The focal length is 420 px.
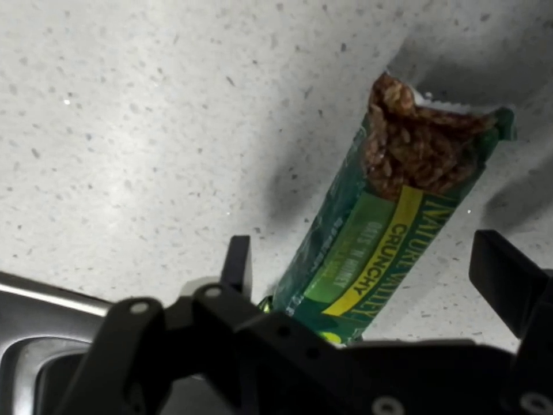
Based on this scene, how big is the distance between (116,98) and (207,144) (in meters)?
0.04

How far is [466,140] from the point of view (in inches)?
5.10

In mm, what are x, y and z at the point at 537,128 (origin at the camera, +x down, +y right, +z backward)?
(-27, 91, -144)

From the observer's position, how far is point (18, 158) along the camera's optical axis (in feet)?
0.56

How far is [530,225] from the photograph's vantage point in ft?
0.55

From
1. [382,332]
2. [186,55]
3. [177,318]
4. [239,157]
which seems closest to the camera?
[177,318]

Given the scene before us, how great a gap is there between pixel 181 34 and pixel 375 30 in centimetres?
6.3

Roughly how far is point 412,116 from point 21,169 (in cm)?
15.3

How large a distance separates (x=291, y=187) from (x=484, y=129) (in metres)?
0.07

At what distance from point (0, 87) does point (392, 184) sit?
143 millimetres

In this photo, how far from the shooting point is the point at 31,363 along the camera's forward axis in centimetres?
25.7

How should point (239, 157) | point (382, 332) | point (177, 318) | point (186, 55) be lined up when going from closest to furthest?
1. point (177, 318)
2. point (186, 55)
3. point (239, 157)
4. point (382, 332)

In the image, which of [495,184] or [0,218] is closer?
[495,184]

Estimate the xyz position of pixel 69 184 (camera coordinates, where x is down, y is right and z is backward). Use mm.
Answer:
(-10, -86, -175)

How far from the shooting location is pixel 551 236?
17.0 centimetres

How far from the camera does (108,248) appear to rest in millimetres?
195

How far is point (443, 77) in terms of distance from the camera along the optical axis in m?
0.14

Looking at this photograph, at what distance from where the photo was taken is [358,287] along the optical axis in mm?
161

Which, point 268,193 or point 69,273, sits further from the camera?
point 69,273

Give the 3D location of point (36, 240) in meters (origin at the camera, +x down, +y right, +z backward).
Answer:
(0.015, -0.110, -0.196)

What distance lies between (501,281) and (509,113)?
0.180ft

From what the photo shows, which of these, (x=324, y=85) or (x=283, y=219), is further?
(x=283, y=219)

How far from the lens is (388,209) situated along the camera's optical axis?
0.14m
